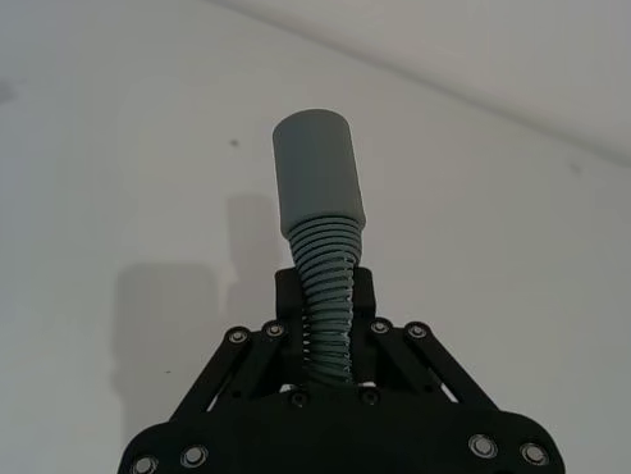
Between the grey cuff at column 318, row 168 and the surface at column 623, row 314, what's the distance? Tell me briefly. About 0.205 metres apart.
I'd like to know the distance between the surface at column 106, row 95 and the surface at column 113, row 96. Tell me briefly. roughly 0.004 metres
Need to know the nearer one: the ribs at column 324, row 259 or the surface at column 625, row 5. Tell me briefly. the ribs at column 324, row 259
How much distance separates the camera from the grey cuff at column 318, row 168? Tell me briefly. About 0.171 metres.
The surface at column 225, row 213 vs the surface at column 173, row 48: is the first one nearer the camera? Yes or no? yes
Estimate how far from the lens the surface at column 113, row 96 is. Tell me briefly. Close to 0.296 metres.
